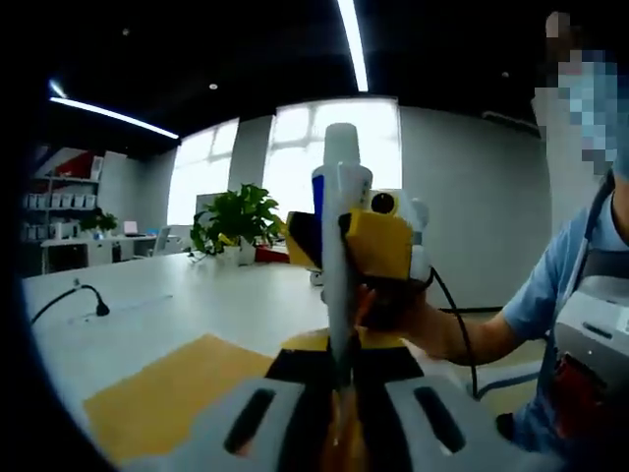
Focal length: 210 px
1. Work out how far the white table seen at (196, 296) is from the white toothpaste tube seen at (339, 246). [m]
About 0.49m
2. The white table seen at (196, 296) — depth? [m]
About 0.41m
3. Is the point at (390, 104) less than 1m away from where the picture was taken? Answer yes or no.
No
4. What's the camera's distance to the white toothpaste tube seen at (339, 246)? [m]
About 0.09m
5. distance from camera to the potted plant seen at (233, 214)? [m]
About 0.82m
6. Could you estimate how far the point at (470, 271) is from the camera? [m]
About 2.06m
